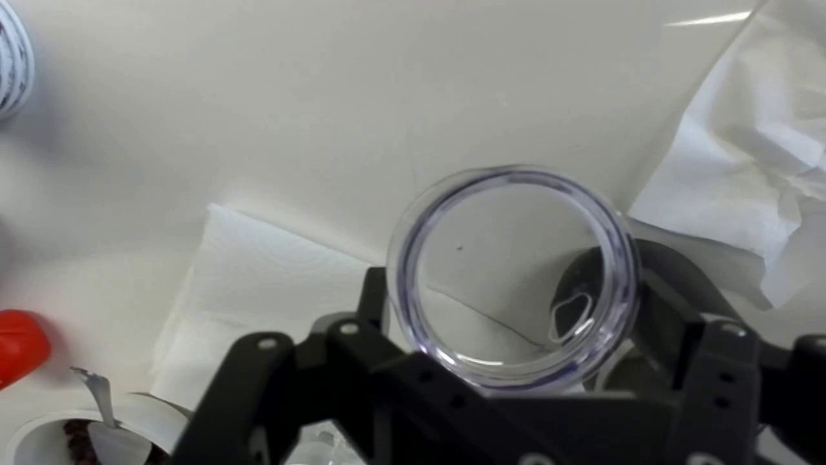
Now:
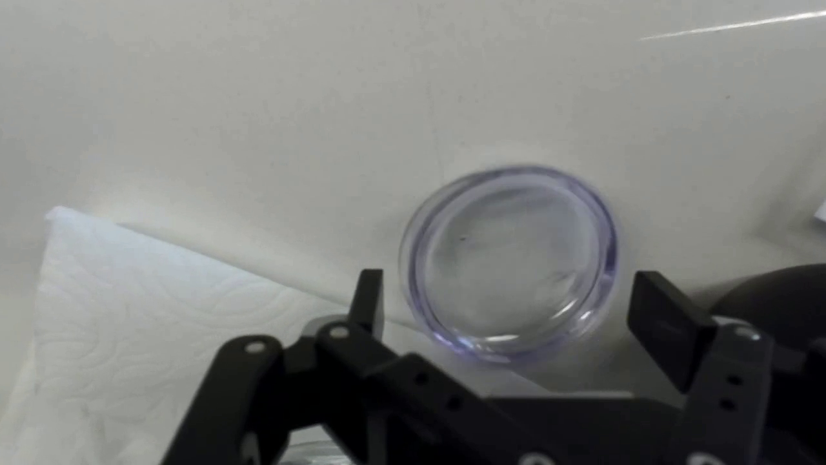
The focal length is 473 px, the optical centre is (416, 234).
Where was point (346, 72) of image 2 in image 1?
[367, 133]
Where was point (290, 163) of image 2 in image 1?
[335, 181]
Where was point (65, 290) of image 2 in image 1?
[213, 247]
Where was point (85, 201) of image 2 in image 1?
[223, 198]
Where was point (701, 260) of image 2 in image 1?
[574, 244]
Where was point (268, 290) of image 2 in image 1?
[321, 251]
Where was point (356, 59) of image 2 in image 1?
[373, 127]
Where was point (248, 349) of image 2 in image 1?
on the gripper
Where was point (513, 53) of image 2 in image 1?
[459, 125]
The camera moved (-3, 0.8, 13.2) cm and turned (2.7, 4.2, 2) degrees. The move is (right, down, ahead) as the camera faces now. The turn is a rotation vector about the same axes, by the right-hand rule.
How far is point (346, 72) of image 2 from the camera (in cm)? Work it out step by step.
Same point in image 1: (367, 133)
Lens distortion: small
Without the rotation = (367, 133) rotated by (-2.7, -4.2, -2) degrees = (329, 158)
Disparity in y = 158 − 72 = 86 px
Pixels from centre = 158 − 234 = -76 px
Depth = (focal length × move down − pixels from centre × move ahead) / disparity = (473 × 0.8 − (-76) × 13.2) / 86 = (378.4 − (-1003.2)) / 86 = 1381.6 / 86 = 16.1 cm
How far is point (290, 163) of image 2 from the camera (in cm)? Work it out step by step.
Same point in image 1: (335, 181)
Lens distortion: small
Without the rotation = (335, 181) rotated by (-2.7, -4.2, -2) degrees = (298, 206)
Disparity in y = 206 − 163 = 43 px
Pixels from centre = 206 − 234 = -28 px
Depth = (focal length × move down − pixels from centre × move ahead) / disparity = (473 × 0.8 − (-28) × 13.2) / 43 = (378.4 − (-369.6)) / 43 = 748 / 43 = 17.4 cm
